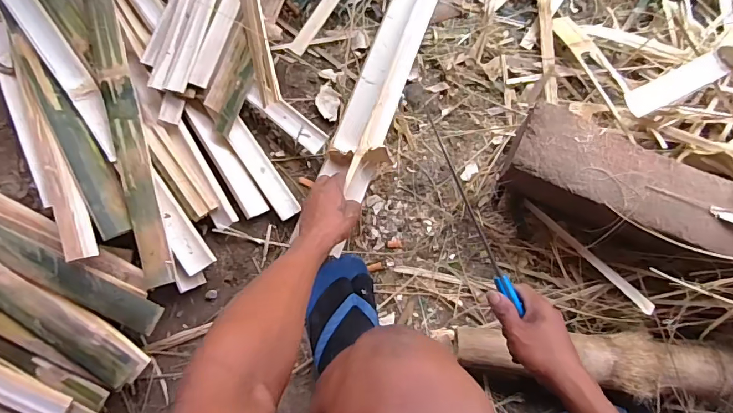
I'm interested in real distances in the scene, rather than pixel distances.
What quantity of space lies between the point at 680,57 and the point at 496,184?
36.8cm

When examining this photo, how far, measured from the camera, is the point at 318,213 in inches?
22.33

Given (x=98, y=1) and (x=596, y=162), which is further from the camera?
(x=98, y=1)

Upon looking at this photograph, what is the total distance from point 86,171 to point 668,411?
985 mm

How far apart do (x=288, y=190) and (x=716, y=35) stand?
0.750m

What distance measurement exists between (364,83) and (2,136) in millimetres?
551

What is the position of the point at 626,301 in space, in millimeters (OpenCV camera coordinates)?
(412, 151, 664)

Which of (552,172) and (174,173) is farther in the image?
(174,173)

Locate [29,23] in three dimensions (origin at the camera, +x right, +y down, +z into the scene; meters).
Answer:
(-0.472, -0.257, 0.653)

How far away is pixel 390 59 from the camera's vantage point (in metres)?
0.726

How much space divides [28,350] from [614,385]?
2.669 feet

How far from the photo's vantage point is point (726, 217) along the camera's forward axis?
1.865 ft

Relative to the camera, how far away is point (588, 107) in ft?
2.252

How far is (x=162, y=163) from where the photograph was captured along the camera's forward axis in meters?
0.656

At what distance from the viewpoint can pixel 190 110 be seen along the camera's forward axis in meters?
0.678

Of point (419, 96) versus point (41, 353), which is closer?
point (41, 353)

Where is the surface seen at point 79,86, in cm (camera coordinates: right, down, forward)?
(-40.5, -17.1, 65.3)

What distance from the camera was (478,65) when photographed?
0.745m

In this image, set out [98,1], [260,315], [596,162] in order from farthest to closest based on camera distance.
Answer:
[98,1], [596,162], [260,315]

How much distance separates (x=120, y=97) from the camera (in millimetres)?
644

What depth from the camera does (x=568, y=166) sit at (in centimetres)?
59.7

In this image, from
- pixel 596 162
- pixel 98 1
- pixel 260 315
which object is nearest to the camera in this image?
pixel 260 315

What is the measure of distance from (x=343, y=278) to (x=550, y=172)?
346mm
